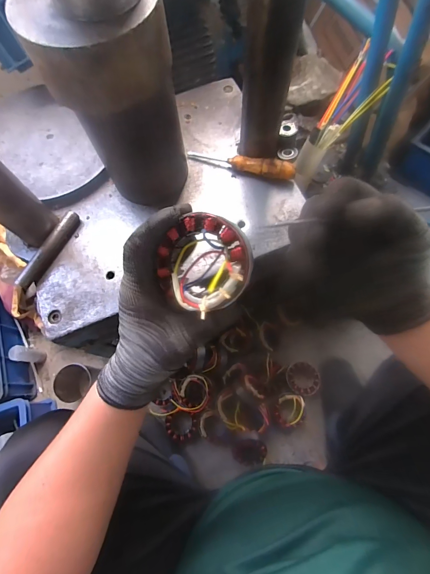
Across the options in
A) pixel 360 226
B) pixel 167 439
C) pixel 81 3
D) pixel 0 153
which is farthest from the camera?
pixel 167 439

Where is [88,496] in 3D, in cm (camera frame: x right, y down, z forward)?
(-12.0, 19.9, 27.9)

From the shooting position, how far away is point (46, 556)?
248mm

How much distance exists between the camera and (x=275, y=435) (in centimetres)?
75.5

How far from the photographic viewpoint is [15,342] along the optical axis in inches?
32.91

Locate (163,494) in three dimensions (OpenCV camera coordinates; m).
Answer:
(-0.075, 0.299, 0.422)

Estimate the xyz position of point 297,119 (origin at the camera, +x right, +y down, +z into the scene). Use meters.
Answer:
(0.174, -0.352, 0.616)

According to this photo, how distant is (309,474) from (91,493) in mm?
293

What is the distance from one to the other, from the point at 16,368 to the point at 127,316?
721 millimetres

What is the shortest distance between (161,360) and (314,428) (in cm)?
65.9

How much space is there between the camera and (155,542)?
39.3 cm

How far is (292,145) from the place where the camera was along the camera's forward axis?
507mm

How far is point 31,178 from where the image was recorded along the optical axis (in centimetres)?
49.4

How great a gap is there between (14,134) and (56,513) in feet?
1.932

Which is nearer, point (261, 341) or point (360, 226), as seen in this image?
point (360, 226)

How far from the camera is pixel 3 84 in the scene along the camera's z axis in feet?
2.473

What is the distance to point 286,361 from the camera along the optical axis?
2.769ft

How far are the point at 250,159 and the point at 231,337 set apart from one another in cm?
48.2

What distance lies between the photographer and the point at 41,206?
1.483 feet

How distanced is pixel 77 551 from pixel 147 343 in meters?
0.205

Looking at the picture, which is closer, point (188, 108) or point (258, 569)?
point (258, 569)

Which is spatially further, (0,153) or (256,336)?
(256,336)

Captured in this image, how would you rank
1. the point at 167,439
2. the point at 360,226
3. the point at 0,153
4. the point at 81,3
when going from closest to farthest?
the point at 360,226 → the point at 81,3 → the point at 0,153 → the point at 167,439
